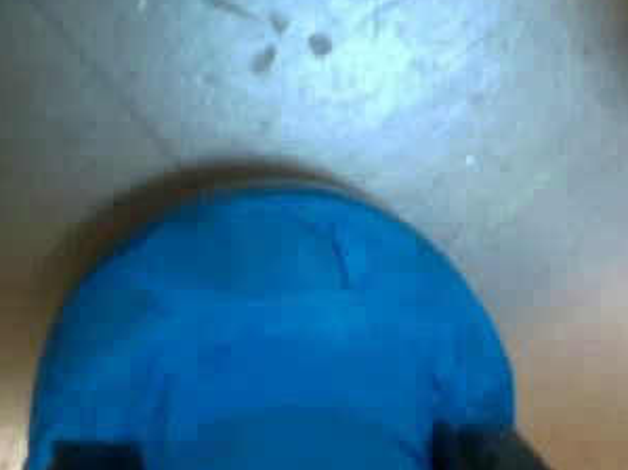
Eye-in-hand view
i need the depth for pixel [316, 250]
12.6cm.
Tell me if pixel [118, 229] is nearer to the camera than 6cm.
No.
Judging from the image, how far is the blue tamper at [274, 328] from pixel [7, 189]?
4.0cm.
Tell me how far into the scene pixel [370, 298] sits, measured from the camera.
12.5cm.
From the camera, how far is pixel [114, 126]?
14.0cm.
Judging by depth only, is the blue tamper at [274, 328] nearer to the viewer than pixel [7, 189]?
Yes.
